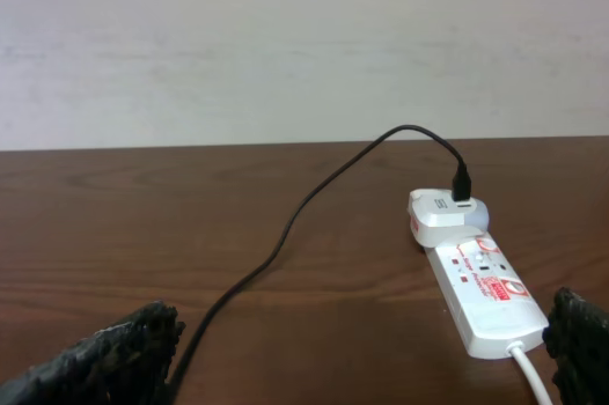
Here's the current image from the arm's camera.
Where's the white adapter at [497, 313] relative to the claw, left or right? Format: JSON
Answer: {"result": "right"}
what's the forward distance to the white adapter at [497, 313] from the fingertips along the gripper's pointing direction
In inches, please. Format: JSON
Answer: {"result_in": 5.8}
